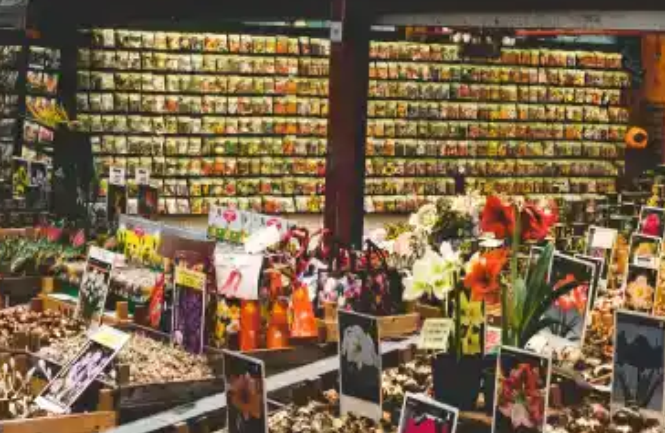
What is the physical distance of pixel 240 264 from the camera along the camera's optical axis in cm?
761

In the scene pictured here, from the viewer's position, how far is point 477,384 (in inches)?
238

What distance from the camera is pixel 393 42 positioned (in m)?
15.4

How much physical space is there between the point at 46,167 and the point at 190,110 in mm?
1759

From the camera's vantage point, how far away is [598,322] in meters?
8.49

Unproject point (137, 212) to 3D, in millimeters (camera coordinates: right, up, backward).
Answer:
(-1478, 27, -11053)

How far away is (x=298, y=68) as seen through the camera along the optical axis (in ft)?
52.0

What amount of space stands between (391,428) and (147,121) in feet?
31.2

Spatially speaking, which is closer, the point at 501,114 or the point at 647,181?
the point at 647,181

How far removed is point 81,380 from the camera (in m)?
7.07

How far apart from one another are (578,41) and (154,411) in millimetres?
10714

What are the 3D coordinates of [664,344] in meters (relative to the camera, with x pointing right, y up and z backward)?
(1.34, -0.52, -5.86)

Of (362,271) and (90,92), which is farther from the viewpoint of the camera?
(90,92)

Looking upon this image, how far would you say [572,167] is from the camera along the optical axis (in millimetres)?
16582

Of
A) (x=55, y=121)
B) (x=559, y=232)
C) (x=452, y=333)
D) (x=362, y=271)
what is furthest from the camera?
(x=55, y=121)

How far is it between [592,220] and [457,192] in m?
3.08

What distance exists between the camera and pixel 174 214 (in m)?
15.4

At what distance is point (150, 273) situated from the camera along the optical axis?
341 inches

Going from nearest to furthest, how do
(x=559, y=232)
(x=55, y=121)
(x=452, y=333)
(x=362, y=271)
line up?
(x=452, y=333) → (x=362, y=271) → (x=559, y=232) → (x=55, y=121)

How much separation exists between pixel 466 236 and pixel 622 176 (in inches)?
328

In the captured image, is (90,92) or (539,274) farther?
(90,92)

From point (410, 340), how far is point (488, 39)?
7304 millimetres

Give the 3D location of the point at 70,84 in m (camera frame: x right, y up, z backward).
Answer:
(-2.82, 1.41, -15.67)
